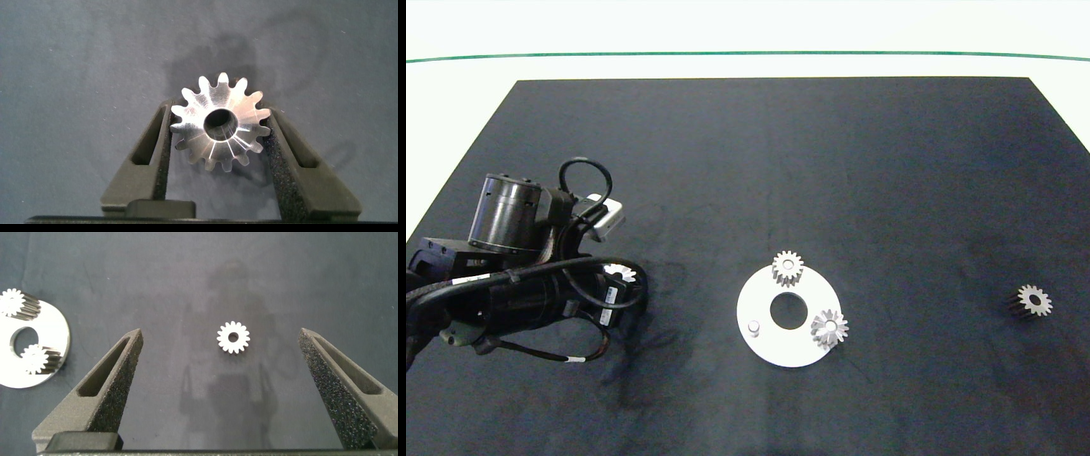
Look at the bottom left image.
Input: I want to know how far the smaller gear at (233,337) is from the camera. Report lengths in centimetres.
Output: Approx. 28.5 cm.
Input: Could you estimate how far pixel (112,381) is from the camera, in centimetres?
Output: Approx. 8.4 cm.
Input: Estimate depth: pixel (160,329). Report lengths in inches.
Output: Approx. 11.9 in.
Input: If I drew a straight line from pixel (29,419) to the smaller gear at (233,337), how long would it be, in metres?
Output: Approx. 0.328 m.
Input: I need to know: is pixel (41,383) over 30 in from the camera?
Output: No.
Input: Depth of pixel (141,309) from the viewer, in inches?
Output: Approx. 12.2 in.
